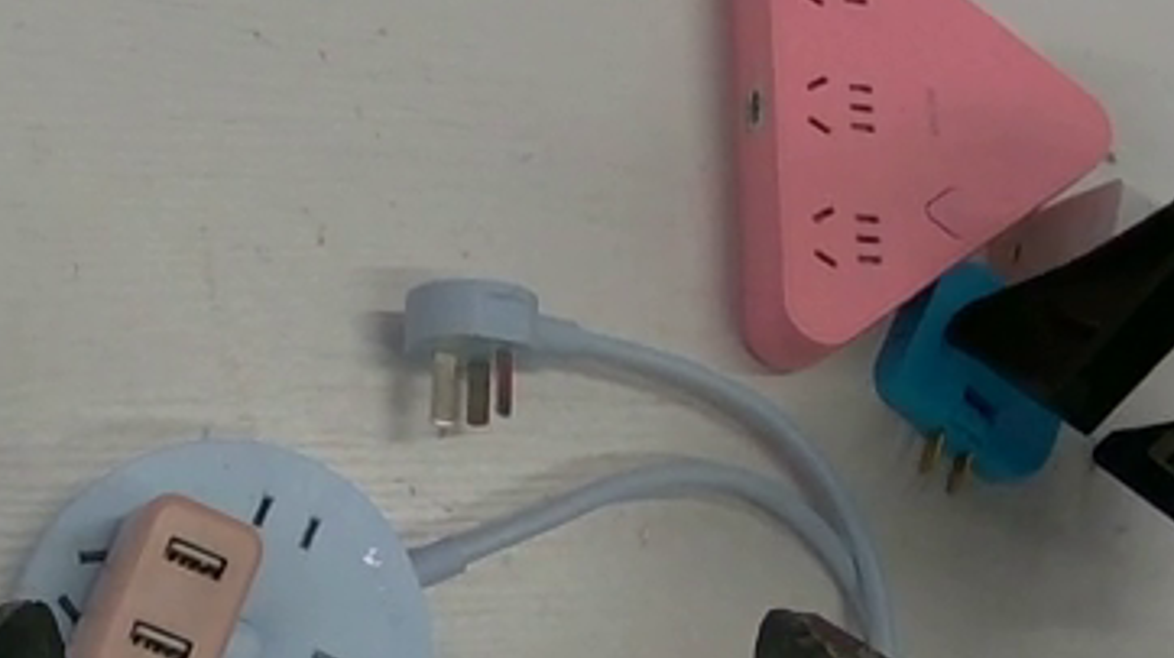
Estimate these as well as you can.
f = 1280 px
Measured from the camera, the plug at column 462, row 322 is 13 in away.
